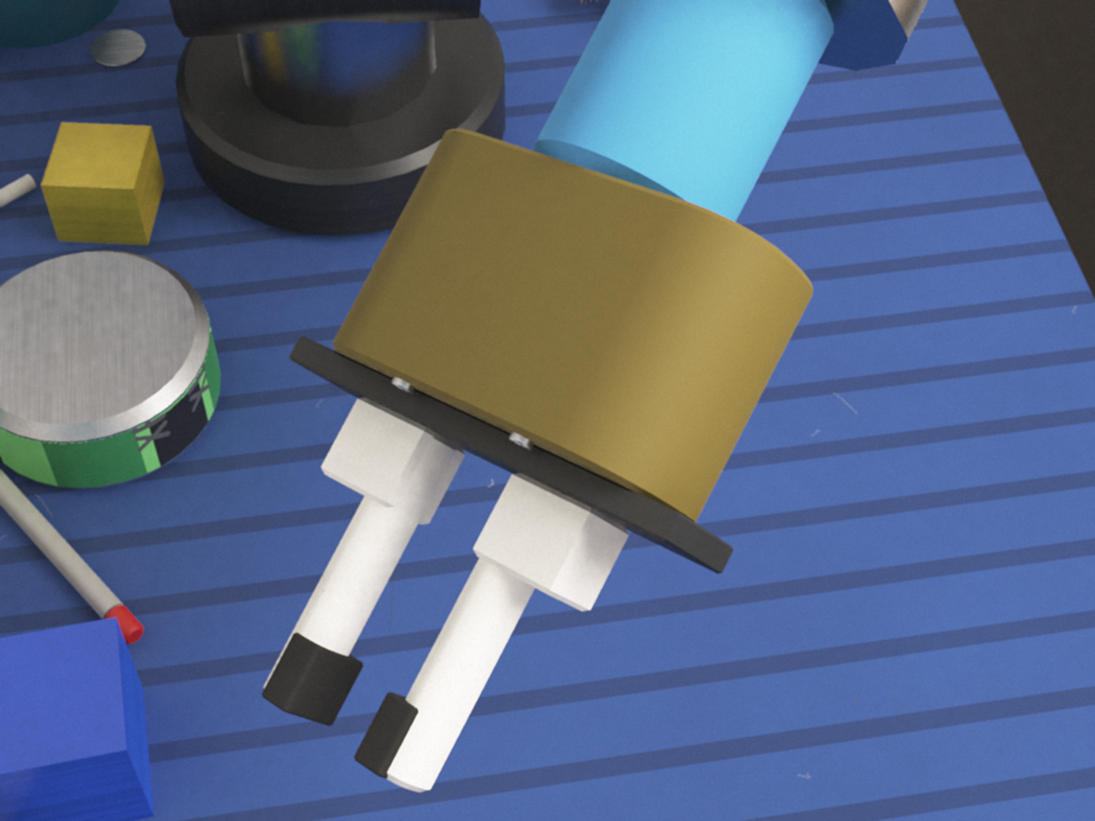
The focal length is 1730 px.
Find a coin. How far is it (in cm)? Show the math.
Pixel: (118, 48)
Edge pixels: (90, 48), (145, 48)
Size in the image = 145 - 90 = 55 px
Actual size: about 2.3 cm
Depth = focal length * actual size / size in the image = 1730 * 2.3 / 55 = 72.3 cm
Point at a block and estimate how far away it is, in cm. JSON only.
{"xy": [103, 183], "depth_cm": 63.8}
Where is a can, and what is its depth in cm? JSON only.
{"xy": [102, 369], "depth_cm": 58.0}
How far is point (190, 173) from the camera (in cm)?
68.7
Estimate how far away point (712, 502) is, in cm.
59.1
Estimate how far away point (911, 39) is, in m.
0.738
